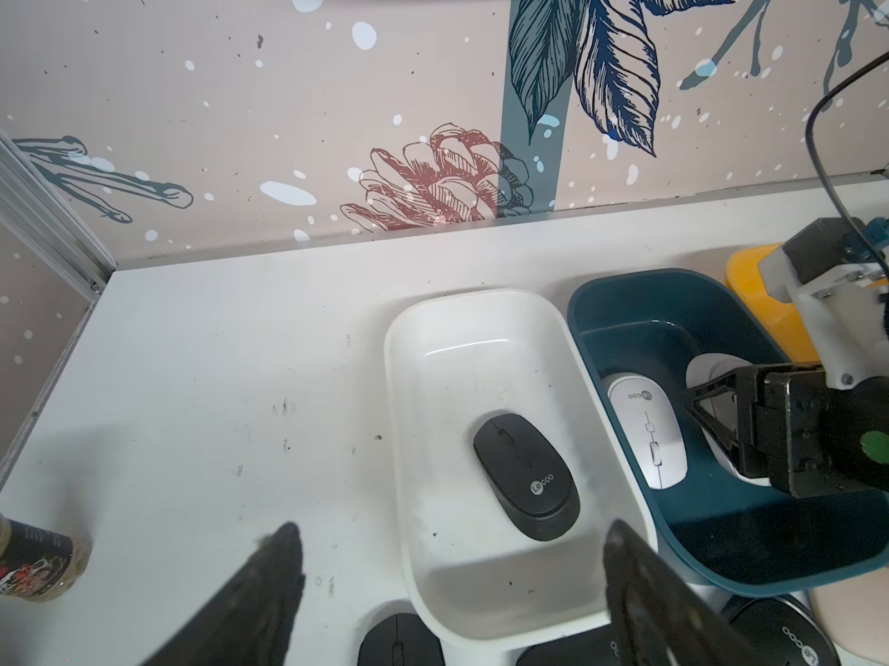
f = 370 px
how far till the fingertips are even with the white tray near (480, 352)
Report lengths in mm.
~275 mm

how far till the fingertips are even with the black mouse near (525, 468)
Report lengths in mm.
~154 mm

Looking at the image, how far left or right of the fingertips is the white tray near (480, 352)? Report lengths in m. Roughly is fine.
0.03 m right

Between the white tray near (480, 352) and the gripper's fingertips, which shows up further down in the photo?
the gripper's fingertips

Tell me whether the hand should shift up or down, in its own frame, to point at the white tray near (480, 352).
down

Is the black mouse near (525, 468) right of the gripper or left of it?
right

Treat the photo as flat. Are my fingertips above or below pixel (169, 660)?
above

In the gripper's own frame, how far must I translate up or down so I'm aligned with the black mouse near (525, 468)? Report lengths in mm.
139 mm down

